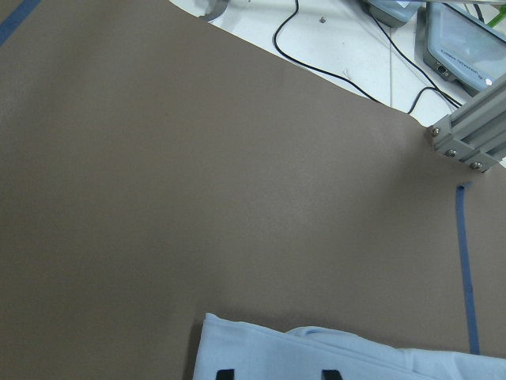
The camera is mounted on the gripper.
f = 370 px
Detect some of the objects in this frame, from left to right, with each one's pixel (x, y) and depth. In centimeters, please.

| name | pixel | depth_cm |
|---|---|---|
| blue tape strip | [16, 17] | 25.7 |
| light blue cloth | [254, 352] | 21.7 |
| gray plastic device | [459, 47] | 68.0 |
| blue tape strip | [468, 290] | 30.5 |

